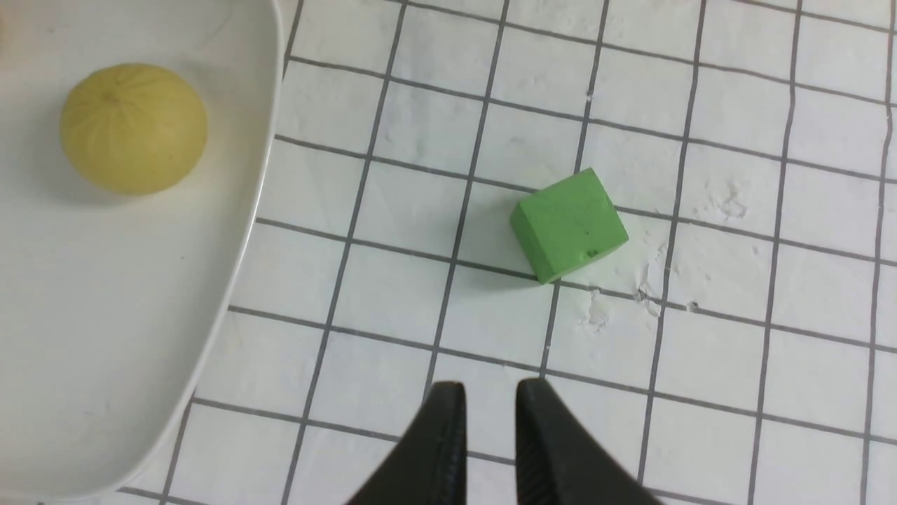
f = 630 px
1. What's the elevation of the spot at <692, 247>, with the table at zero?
About 0.0 centimetres.
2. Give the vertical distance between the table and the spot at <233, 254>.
About 1.6 centimetres.
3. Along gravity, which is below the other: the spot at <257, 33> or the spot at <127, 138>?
The spot at <257, 33>.
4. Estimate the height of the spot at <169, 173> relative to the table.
About 2.7 centimetres.
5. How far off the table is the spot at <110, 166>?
About 3.8 centimetres.
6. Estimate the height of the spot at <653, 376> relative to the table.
About 0.0 centimetres.
